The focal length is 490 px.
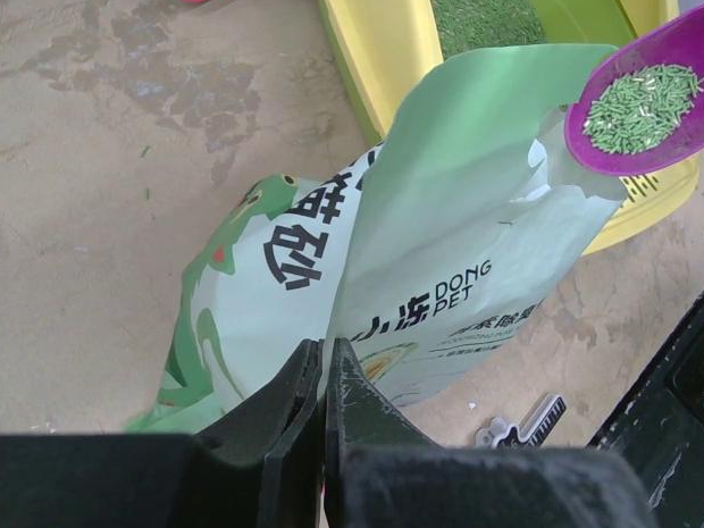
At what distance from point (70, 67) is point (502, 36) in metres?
0.40

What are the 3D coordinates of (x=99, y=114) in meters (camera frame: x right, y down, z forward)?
(-0.193, -0.115, 0.372)

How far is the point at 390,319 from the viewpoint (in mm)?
161

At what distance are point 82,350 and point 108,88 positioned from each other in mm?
202

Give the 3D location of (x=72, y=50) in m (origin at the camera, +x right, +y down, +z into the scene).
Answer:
(-0.219, -0.167, 0.379)

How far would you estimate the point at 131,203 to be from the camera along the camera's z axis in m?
0.36

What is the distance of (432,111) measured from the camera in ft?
0.39

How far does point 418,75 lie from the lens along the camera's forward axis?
0.32m

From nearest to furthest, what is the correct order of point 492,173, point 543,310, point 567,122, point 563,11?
point 492,173
point 567,122
point 543,310
point 563,11

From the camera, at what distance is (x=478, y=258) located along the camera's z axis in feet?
0.58

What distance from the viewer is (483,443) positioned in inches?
15.16

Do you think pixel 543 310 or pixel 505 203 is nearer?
pixel 505 203

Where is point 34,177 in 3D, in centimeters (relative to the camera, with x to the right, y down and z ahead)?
(-22.7, -6.2, 34.8)

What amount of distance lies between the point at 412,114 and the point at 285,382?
6.9 centimetres

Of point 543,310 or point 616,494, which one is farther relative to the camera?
point 543,310

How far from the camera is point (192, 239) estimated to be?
0.37 metres

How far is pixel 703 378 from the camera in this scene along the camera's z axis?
45.6 centimetres

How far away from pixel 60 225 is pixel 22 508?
0.37m

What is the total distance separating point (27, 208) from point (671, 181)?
484 millimetres

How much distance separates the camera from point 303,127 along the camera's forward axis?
41.8 centimetres

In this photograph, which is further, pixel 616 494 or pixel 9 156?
pixel 9 156

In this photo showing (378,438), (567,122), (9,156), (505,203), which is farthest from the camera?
(9,156)

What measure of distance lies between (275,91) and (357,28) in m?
0.10
